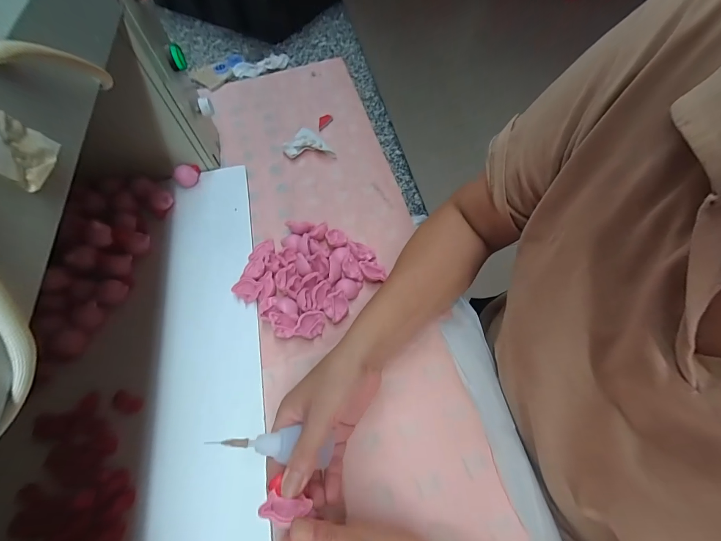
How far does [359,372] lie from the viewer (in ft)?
0.94

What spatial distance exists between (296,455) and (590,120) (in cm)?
30.6

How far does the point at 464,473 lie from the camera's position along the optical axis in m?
0.30

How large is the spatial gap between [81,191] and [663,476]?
2.250 feet

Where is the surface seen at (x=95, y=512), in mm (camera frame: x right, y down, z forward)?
(-232, 212, 289)

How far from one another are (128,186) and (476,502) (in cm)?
56.9

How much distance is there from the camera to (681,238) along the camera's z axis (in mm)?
167

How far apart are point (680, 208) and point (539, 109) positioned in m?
0.13

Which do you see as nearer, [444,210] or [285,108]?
[444,210]

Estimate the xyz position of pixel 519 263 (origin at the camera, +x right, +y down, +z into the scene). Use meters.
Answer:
(0.133, -0.005, 0.275)

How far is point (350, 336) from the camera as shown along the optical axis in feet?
1.01

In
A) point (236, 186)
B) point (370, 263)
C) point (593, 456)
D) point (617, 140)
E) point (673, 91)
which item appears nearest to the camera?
point (673, 91)

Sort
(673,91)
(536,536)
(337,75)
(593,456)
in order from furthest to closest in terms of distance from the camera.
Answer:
(337,75)
(536,536)
(593,456)
(673,91)

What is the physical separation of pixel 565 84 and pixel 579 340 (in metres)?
0.18

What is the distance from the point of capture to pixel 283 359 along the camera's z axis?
36.8cm

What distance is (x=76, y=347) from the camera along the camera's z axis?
369mm

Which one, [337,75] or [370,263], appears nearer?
[370,263]

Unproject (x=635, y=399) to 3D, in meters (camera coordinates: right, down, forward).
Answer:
(0.166, 0.078, 0.199)

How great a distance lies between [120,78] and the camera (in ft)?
1.29

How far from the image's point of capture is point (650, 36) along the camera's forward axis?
170 mm

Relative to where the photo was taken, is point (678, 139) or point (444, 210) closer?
point (678, 139)

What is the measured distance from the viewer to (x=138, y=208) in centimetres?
46.1

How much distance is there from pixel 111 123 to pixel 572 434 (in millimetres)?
621
